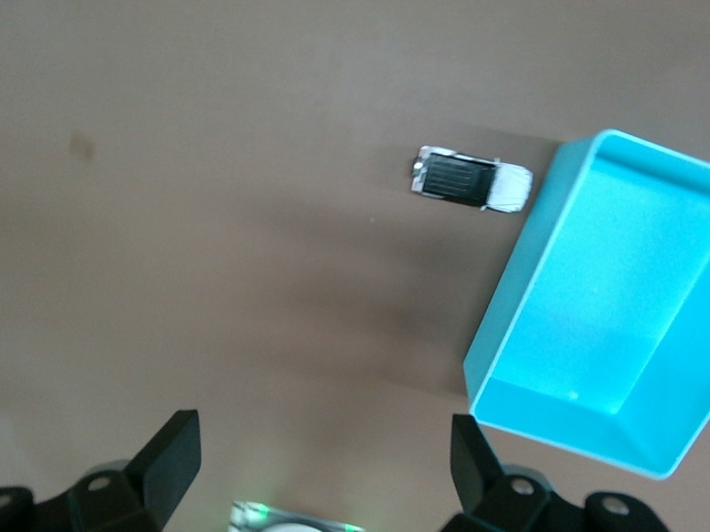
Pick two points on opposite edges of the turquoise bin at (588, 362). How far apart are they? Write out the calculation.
Physical size ≈ 31.5 cm
Edge pixels: (567, 449), (662, 148)
Size in pixels = sqrt((662 - 567)^2 + (449 - 148)^2) = 316 px
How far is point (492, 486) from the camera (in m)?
0.111
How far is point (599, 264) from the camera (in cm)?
50.4
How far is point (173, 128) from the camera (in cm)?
48.8
